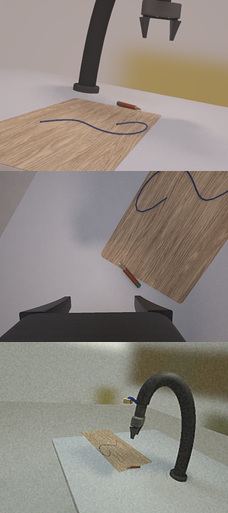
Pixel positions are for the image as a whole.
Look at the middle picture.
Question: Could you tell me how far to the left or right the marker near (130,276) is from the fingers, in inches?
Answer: Right 2.3 in

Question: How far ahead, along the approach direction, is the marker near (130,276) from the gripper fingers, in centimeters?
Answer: 19.0 cm

